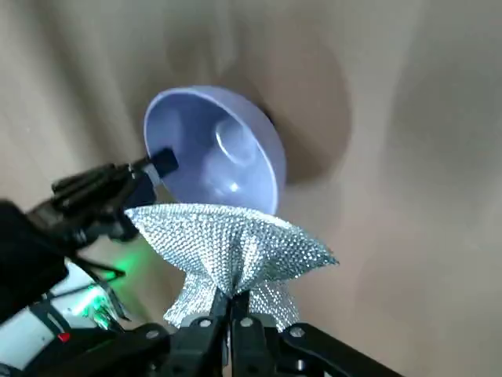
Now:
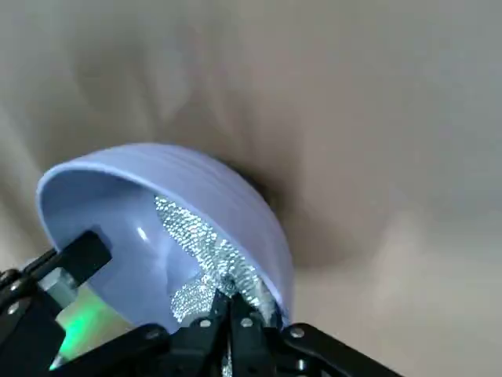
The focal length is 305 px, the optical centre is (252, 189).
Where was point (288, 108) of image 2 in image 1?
[291, 69]
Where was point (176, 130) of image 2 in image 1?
[224, 81]
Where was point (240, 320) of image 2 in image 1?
on the gripper
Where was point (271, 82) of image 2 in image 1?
[283, 53]
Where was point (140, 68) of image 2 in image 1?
[207, 40]
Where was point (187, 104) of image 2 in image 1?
[233, 64]
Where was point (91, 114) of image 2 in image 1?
[169, 68]
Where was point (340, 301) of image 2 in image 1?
[317, 205]
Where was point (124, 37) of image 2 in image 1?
[200, 21]
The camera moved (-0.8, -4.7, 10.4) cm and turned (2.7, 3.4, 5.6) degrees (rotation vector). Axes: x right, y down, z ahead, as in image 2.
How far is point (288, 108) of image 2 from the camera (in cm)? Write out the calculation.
Same point in image 1: (291, 69)
Lens distortion: small
Without the rotation = (291, 69) rotated by (-2.7, -3.4, -5.6) degrees = (261, 84)
Shift in x = 261 - 288 = -27 px
Pixels from centre = 261 - 252 = 9 px
Depth = (focal length · move right - pixels from centre · move ahead) / shift = (305 · (-0.8) - 9 · 10.4) / (-27) = (-244 - 93.6) / (-27) = -337.6 / (-27) = 12.5 cm
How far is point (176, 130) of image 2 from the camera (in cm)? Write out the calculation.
Same point in image 1: (224, 81)
Lens distortion: small
Without the rotation = (224, 81) rotated by (-2.7, -3.4, -5.6) degrees = (197, 100)
Shift in y = 100 - 130 = -30 px
Pixels from centre = 100 - 189 = -89 px
Depth = (focal length · move down - pixels from centre · move ahead) / shift = (305 · (-4.7) - (-89) · 10.4) / (-30) = (-1433.5 - (-925.6)) / (-30) = -507.9 / (-30) = 16.9 cm
